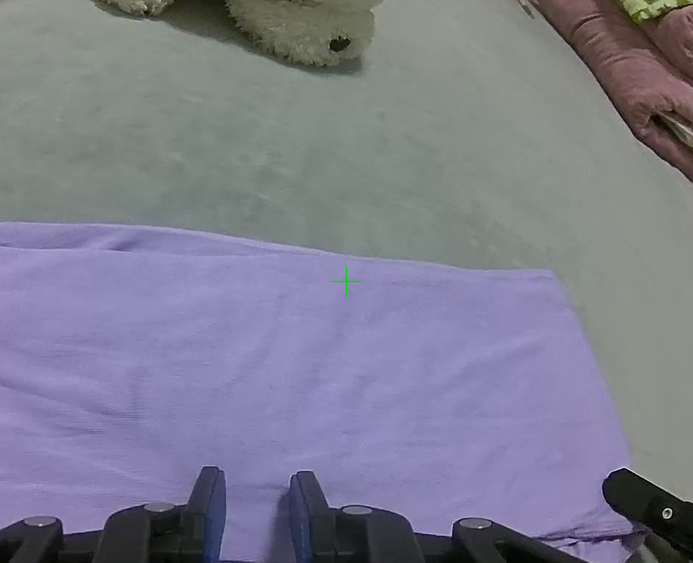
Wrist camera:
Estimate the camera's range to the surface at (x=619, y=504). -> 22.1 centimetres
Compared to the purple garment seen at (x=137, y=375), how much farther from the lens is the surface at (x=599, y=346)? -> 15.7 centimetres
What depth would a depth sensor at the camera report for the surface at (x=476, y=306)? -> 26.9 centimetres
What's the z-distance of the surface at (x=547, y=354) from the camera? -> 27.6 centimetres
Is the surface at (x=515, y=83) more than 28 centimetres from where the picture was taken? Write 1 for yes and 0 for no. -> 1
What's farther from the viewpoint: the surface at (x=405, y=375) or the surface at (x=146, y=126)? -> The surface at (x=146, y=126)
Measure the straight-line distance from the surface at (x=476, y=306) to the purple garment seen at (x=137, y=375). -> 17.0 centimetres
